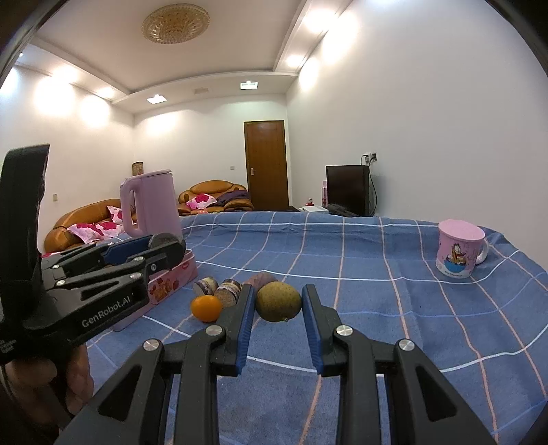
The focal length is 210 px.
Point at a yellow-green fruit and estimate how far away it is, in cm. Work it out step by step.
Location: (278, 302)
Endpoints: (278, 281), (278, 321)
Apparent span = 321 - 281 = 40 px
Real span ≈ 2.3 cm
Distance from the camera = focal length · real span / apparent span = 210 · 2.3 / 40 = 12.1 cm
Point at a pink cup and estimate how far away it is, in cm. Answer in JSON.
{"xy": [453, 241], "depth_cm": 26.2}
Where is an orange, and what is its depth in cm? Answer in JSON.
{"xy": [206, 308], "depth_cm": 23.4}
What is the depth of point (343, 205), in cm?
195.9
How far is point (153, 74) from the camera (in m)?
2.329
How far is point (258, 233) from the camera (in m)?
0.520
